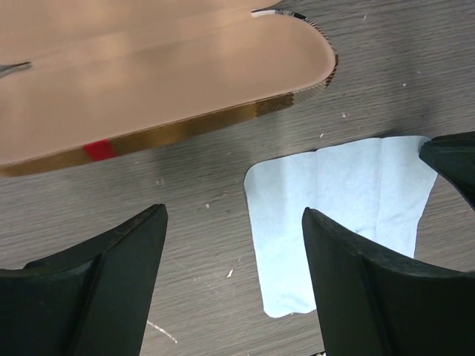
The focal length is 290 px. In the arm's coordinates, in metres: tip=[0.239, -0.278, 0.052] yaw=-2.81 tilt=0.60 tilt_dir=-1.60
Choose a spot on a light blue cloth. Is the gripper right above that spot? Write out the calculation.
Light blue cloth: at (372, 185)
Where the gripper would land: (219, 187)
Gap right in the image ≈ 0.110 m
Gap up in the image ≈ -0.006 m
Image right, in the arm's axes = (cos(yaw), sin(yaw)) = (cos(-2.81), sin(-2.81)) = (-0.946, -0.326)
Image up, in the arm's axes = (-sin(yaw), cos(yaw)) = (0.326, -0.946)
Move = gap right · image right + gap up · image up = 0.110 · (-0.946, -0.326) + (-0.006) · (0.326, -0.946) = (-0.106, -0.030) m
Goal = tip + move = (0.239, -0.278) + (-0.106, -0.030) = (0.133, -0.308) m
Distance to move = √((-0.106)² + (-0.030)²) = 0.110 m
Lined up (within 0.02 m)? 0.110 ≥ 0.02, so no
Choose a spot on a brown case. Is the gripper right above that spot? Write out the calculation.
Brown case: at (106, 79)
Where the gripper would land: (219, 187)
Gap right in the image ≈ -0.059 m
Gap up in the image ≈ 0.064 m
Image right, in the arm's axes = (cos(yaw), sin(yaw)) = (cos(-2.81), sin(-2.81)) = (-0.946, -0.326)
Image up, in the arm's axes = (-sin(yaw), cos(yaw)) = (0.326, -0.946)
Move = gap right · image right + gap up · image up = -0.059 · (-0.946, -0.326) + 0.064 · (0.326, -0.946) = (0.077, -0.041) m
Goal = tip + move = (0.239, -0.278) + (0.077, -0.041) = (0.316, -0.319) m
Distance to move = √(0.077² + (-0.041)²) = 0.087 m
Lined up (within 0.02 m)? 0.087 ≥ 0.02, so no
